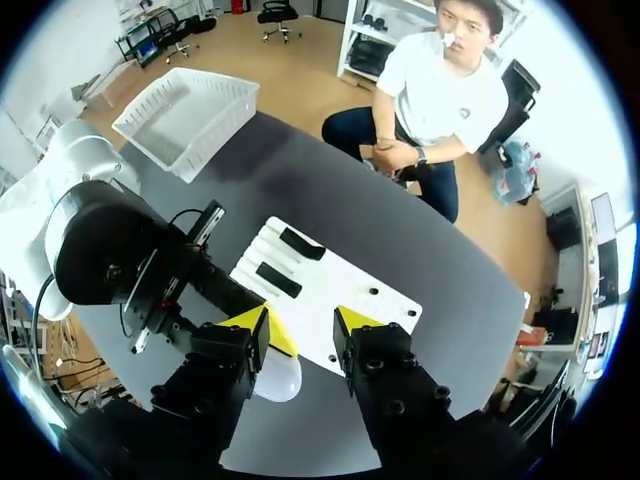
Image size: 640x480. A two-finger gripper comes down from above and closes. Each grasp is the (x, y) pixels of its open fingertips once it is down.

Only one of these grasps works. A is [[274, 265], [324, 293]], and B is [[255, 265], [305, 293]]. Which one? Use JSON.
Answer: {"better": "B", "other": "slips"}

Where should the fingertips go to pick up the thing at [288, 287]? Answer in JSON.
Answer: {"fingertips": [[271, 292], [287, 268]]}

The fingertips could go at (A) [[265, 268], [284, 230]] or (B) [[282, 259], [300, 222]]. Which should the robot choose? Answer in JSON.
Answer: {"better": "B", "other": "finger_hits_object"}

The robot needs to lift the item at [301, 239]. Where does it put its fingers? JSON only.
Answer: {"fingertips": [[293, 259], [308, 235]]}

